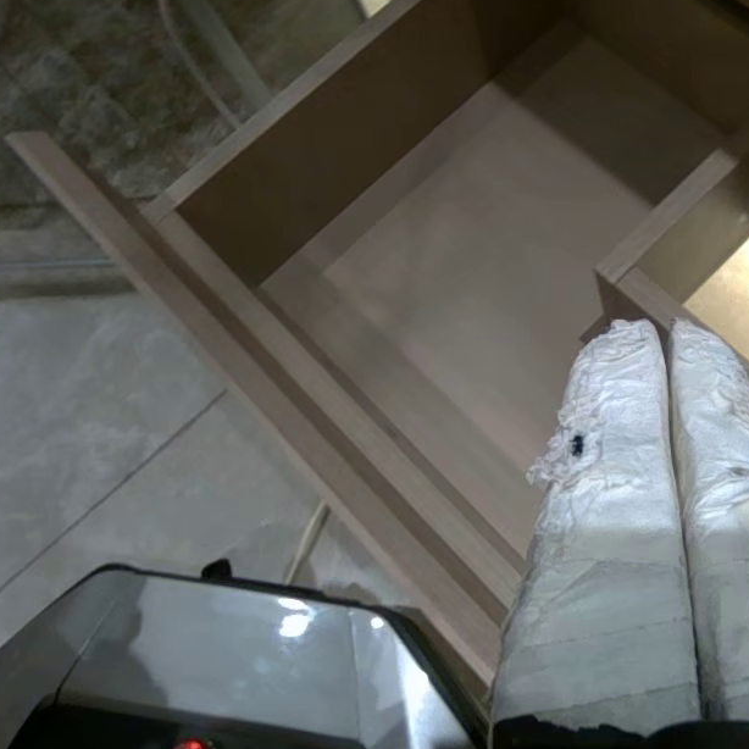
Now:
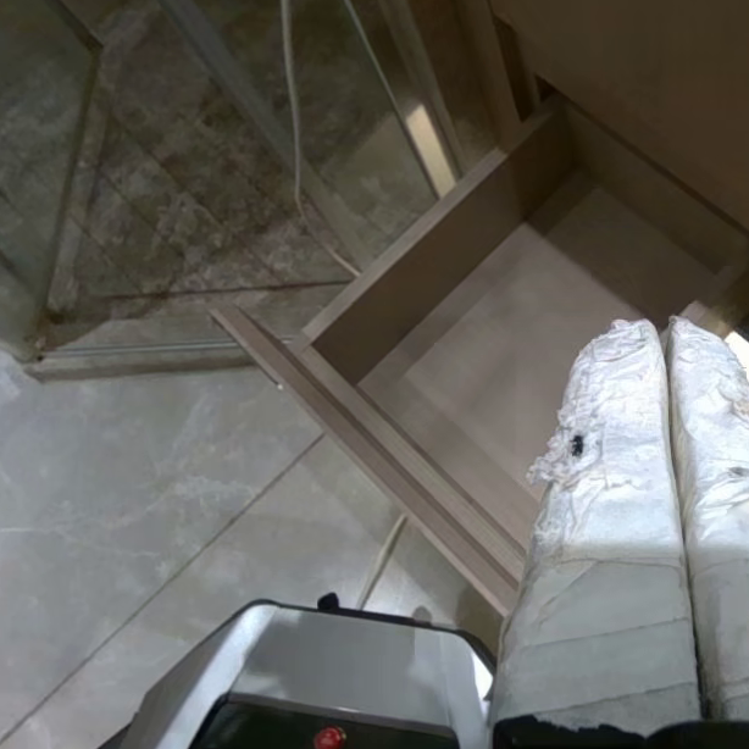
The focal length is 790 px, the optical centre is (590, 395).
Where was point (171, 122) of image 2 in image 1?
[85, 5]
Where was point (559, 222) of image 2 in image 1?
[535, 81]
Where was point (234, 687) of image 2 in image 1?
[66, 685]
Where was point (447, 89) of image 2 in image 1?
out of view
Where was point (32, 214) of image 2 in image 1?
out of view
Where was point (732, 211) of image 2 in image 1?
out of view
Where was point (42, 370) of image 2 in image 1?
out of view
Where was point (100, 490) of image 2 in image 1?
out of view
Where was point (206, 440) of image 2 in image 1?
[103, 379]
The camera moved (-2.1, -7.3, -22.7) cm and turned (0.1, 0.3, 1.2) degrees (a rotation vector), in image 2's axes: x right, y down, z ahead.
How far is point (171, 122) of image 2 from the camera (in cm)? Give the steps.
Same point in image 1: (85, 5)
Lens distortion: small
With the camera's turn undone = (85, 5) rotated by (-0.1, -0.3, -1.2) degrees = (72, 16)
Disparity in y = 16 - 122 = -106 px
Pixels from centre = 16 - 395 = -379 px
Depth = (focal length * move down - pixels from centre * move ahead) / disparity = (790 * (-7.3) - (-379) * (-22.7)) / (-106) = (-5767 - 8603.3) / (-106) = -14370.3 / (-106) = 135.6 cm
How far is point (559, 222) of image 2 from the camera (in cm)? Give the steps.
Same point in image 1: (535, 81)
Lens distortion: small
With the camera's turn undone = (535, 81) rotated by (-0.1, -0.3, -1.2) degrees = (524, 84)
Disparity in y = 84 - 222 = -138 px
Pixels from centre = 84 - 395 = -311 px
Depth = (focal length * move down - pixels from centre * move ahead) / disparity = (790 * (-7.3) - (-311) * (-22.7)) / (-138) = (-5767 - 7059.7) / (-138) = -12826.7 / (-138) = 92.9 cm
